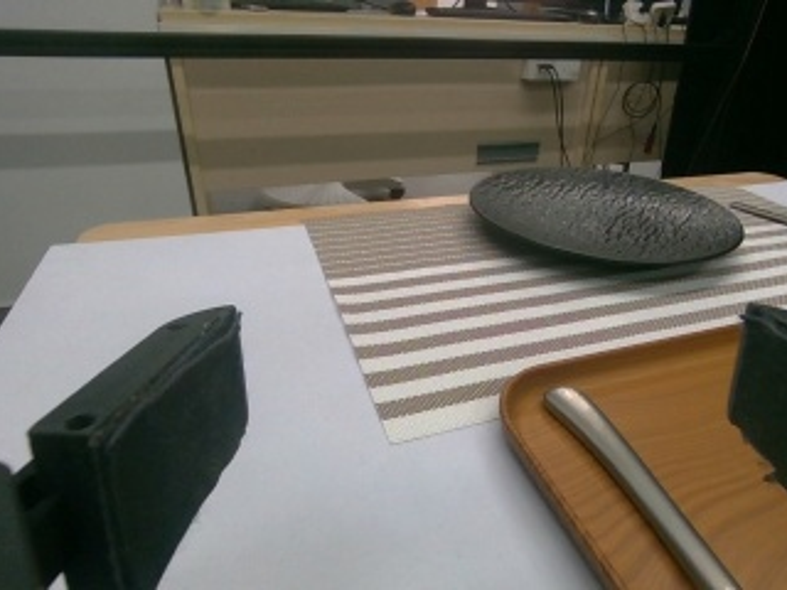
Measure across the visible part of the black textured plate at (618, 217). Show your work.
True size ≈ 20.1 cm
Edges: (470, 199), (741, 233)
Size in pixels = √((741 − 470)² + (233 − 199)²) = 273 px
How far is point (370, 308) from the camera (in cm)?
31.2
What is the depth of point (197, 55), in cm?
95.1
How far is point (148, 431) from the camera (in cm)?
6.4
